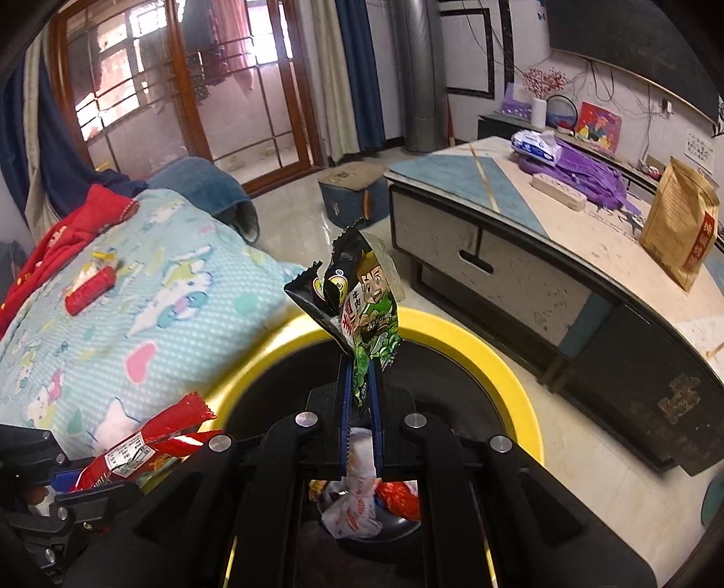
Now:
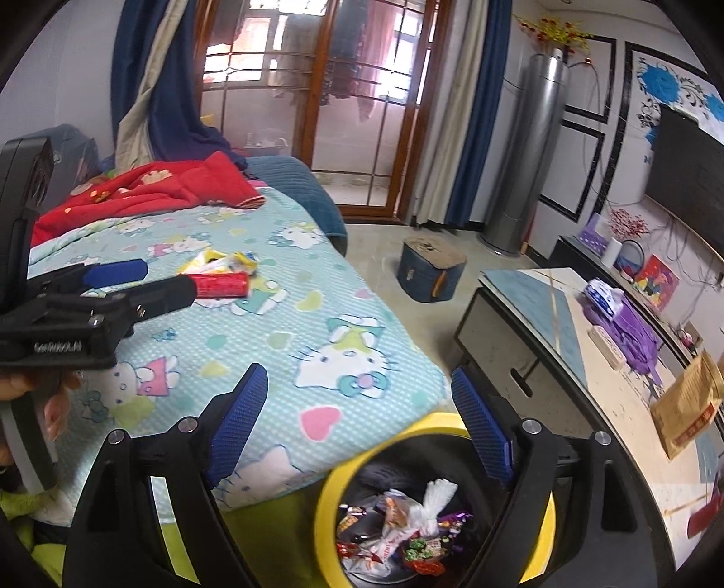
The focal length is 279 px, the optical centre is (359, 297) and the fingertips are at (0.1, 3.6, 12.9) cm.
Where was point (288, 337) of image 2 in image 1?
[133, 300]
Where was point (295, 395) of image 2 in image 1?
[124, 346]
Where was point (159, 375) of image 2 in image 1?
[56, 382]
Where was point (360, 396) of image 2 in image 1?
[174, 322]
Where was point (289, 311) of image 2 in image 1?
[141, 278]
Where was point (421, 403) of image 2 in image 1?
[249, 307]
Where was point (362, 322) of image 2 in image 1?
[195, 254]
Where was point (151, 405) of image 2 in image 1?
[54, 408]
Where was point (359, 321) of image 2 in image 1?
[192, 254]
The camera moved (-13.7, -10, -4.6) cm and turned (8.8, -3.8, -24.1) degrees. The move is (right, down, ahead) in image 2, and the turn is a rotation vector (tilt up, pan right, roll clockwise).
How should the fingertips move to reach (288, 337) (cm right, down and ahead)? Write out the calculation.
In image 1: (133, 300)
Lens distortion: too large to triangulate
Depth ≈ 28.8 cm
Right of the camera ≈ -7.6 cm
Down from the camera ≈ 4.3 cm
Offset = (right, down, depth) − fingertips = (-7.6, 4.3, 28.8) − (0.1, 3.6, 12.9) = (-7.7, 0.7, 15.9) cm
Between the fingers? no
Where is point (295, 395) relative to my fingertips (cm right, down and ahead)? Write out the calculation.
In image 1: (124, 346)
Lens distortion: too large to triangulate
Depth ≈ 22.6 cm
Right of the camera ≈ -5.6 cm
Down from the camera ≈ 8.5 cm
Offset = (right, down, depth) − fingertips = (-5.6, 8.5, 22.6) − (0.1, 3.6, 12.9) = (-5.7, 4.9, 9.7) cm
Between the fingers? no
